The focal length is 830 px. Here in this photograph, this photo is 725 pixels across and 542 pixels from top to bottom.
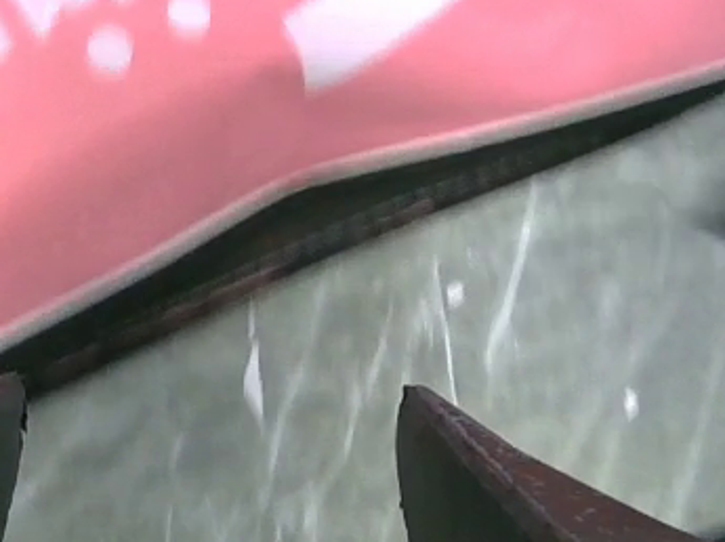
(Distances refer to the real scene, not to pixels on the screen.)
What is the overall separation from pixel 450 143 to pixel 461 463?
19.8 centimetres

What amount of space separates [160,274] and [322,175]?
0.061m

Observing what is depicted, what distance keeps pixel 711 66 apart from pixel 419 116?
0.125 metres

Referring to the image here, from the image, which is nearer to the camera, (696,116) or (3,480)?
(3,480)

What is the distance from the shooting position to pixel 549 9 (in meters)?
0.291

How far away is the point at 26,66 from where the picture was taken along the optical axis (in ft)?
0.643

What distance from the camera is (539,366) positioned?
0.345 m

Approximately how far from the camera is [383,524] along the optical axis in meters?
0.312

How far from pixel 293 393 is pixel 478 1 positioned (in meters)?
0.145

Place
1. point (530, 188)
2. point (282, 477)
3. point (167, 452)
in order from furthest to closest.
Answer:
point (530, 188) → point (282, 477) → point (167, 452)

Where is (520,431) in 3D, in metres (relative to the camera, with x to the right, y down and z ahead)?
(0.063, 0.065, 0.343)

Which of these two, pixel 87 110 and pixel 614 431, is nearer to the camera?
pixel 87 110

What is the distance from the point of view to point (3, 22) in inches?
7.70

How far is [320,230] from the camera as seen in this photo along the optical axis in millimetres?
289

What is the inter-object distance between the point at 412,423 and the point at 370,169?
15.7 centimetres

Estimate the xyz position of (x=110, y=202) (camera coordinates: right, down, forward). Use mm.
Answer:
(-67, -18, 213)

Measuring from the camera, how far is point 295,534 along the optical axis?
11.55 inches

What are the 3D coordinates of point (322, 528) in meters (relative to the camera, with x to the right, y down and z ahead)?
(-0.015, 0.094, 0.299)

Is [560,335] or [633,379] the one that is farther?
[633,379]

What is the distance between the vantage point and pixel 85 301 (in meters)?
0.227

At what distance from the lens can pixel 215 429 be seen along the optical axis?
0.902ft

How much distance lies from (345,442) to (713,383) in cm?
19.2

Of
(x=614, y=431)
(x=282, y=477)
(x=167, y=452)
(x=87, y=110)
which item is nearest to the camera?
(x=87, y=110)
